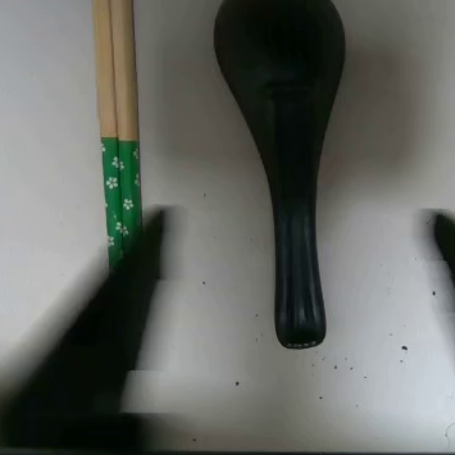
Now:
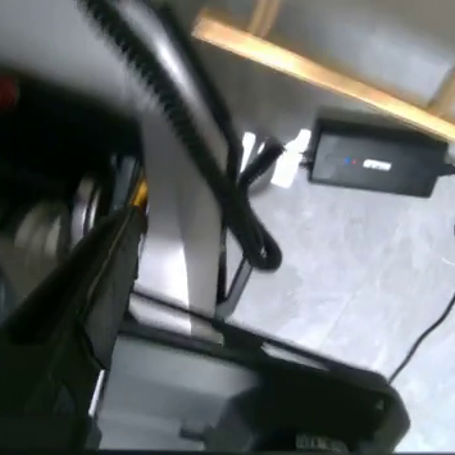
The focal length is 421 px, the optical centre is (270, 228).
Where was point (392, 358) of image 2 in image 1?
out of view
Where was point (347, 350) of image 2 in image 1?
out of view
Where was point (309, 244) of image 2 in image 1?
out of view
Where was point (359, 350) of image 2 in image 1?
out of view
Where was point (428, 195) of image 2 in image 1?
out of view
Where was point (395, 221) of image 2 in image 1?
out of view
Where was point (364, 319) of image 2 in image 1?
out of view
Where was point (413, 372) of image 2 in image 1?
out of view
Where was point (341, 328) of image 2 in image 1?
out of view
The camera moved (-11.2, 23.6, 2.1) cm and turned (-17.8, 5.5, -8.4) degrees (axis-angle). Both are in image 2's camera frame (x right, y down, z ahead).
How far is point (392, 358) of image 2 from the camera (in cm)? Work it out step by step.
Match in image 1: out of view, so can't triangulate
Depth by eye ~ 92.3 cm
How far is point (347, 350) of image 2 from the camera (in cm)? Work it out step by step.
Match in image 1: out of view, so can't triangulate
Depth by eye ~ 91.0 cm
